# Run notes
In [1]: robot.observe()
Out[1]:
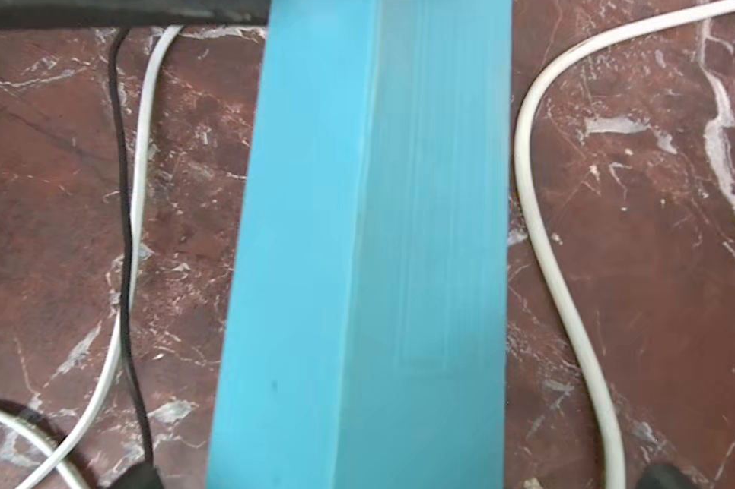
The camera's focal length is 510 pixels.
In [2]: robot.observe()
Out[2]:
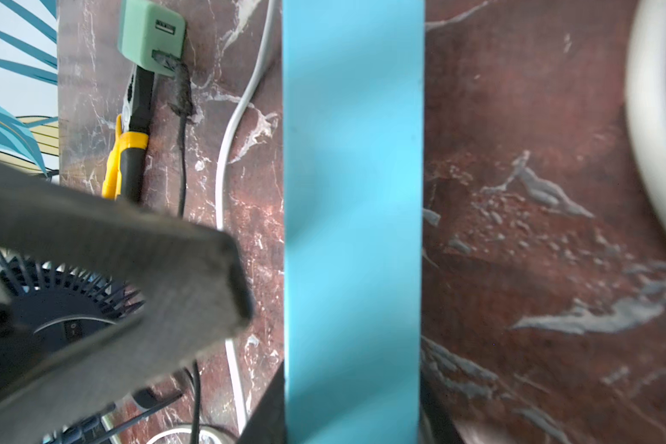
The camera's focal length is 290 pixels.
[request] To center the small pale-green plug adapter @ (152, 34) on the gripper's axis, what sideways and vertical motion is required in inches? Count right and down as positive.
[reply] (-5.3, -3.9)
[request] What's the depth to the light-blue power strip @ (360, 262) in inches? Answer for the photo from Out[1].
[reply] 3.3
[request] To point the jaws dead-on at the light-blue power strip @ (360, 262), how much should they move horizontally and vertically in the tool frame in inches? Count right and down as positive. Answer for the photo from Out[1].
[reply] (-0.3, -1.6)
